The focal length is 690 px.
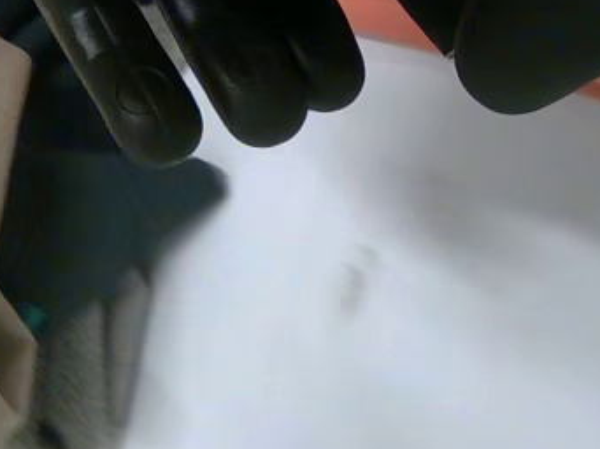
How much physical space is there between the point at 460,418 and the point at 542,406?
0.103ft

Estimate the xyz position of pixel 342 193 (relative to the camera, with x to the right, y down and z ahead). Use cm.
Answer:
(1.8, -1.3, 28.7)

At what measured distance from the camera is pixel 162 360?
336mm

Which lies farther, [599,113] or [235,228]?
[235,228]

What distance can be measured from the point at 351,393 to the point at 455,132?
0.368ft

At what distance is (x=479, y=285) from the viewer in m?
0.26

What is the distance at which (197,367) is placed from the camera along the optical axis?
32.6cm

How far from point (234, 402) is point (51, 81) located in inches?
6.84

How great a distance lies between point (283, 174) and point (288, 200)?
1.2 centimetres

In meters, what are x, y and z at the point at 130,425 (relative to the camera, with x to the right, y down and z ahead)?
(-0.080, 0.095, 0.346)

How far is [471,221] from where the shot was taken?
0.26 m

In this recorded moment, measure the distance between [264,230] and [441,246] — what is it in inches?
3.25

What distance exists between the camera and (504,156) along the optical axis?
0.25m

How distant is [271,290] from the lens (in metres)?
0.30

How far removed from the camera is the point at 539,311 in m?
0.24

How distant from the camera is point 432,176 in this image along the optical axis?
0.875 feet

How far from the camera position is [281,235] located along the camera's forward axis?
0.995 ft

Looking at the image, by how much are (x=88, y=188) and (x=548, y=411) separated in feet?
0.71

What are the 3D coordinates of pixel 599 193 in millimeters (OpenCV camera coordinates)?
(103, -11, 232)

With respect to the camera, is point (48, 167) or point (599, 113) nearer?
point (599, 113)
